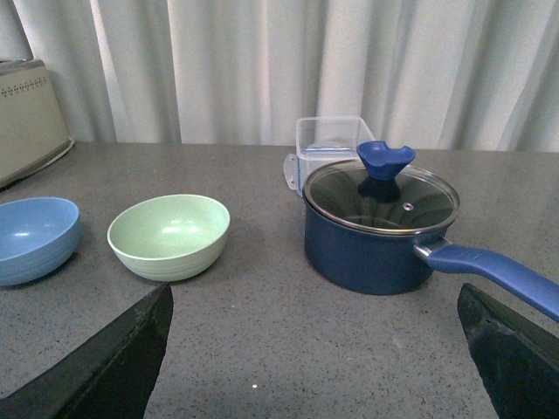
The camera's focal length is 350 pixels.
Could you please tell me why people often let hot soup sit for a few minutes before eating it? They let it cool a little so that it doesn't burn their mouth.
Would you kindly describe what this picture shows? Two bowls, one blue and one pale green, sit on a grey-brown surface near a lidded navy pan and a clear plastic container, with a pale curtain behind and dark gripper fingers in front.
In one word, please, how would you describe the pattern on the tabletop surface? Speckled
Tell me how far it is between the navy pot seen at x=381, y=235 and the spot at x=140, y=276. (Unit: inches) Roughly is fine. 11 inches
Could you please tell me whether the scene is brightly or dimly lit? The scene is brightly lit with soft, even light.
